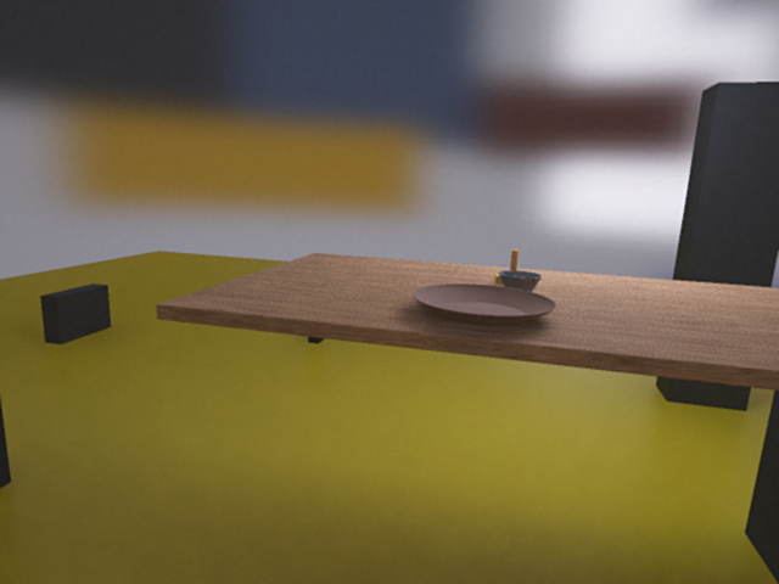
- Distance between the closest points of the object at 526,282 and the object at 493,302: 3.2cm
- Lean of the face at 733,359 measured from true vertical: 90 degrees
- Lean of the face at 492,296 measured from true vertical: 61 degrees
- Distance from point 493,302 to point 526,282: 10.1cm
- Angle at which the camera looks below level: 12 degrees
